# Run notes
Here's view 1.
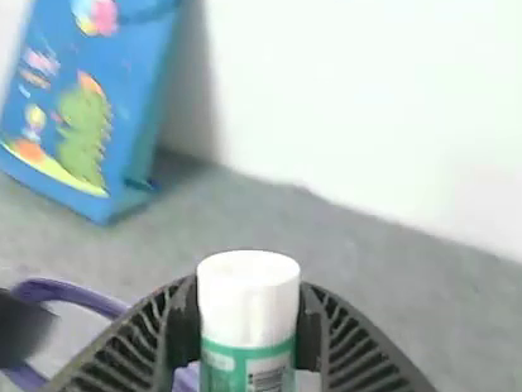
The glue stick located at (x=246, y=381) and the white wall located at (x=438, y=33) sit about 39.7 cm from each other.
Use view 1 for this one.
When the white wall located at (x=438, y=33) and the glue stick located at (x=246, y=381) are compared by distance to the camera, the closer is the glue stick.
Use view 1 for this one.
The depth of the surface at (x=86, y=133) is 57.9 cm.
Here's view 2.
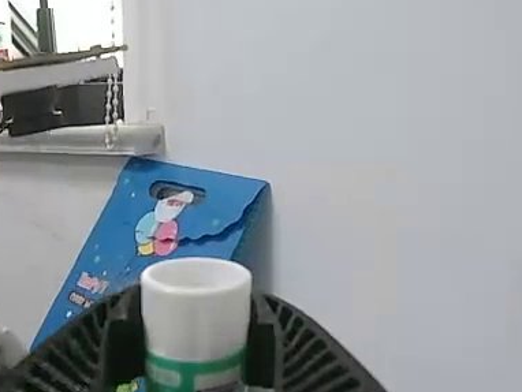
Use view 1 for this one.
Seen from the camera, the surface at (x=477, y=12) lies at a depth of 42.3 cm.
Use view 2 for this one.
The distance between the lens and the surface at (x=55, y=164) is 75.6 cm.
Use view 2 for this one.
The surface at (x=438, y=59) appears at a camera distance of 45.9 cm.
